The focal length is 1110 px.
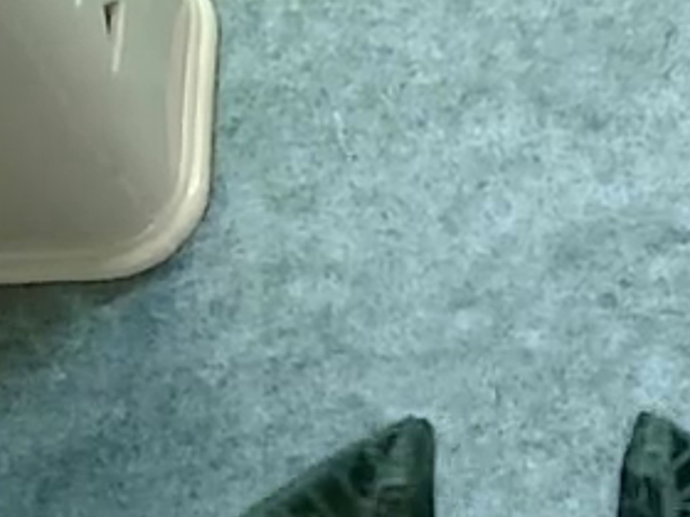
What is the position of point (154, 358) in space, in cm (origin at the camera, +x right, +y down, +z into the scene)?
(-3.5, 1.8, 21.4)

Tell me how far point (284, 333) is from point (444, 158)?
0.153 ft

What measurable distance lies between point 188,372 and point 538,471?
0.067 m

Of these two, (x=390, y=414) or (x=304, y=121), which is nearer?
(x=390, y=414)

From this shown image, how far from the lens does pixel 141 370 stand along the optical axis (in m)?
0.213

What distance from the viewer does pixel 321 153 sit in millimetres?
225

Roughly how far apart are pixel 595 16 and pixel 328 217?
7.0cm

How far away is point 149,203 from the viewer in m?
0.208

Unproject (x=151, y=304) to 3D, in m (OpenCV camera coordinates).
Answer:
(-0.036, 0.009, 0.218)

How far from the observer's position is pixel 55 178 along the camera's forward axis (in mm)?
190

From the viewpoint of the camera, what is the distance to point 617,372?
196 millimetres

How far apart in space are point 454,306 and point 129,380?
0.201 ft

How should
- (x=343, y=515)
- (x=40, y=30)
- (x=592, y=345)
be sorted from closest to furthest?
(x=343, y=515), (x=40, y=30), (x=592, y=345)

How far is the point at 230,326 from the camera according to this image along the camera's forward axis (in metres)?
0.213

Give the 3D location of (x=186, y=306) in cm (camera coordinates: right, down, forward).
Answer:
(-3.0, 0.9, 21.7)

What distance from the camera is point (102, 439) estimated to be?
0.686 feet

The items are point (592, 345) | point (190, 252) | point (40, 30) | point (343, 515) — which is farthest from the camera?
point (190, 252)

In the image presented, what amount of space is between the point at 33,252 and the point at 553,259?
0.096 m

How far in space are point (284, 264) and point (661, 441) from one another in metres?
0.107

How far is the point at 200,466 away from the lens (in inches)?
8.02

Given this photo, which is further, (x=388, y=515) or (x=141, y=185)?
(x=141, y=185)

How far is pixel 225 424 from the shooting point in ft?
0.675

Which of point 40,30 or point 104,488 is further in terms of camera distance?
point 104,488
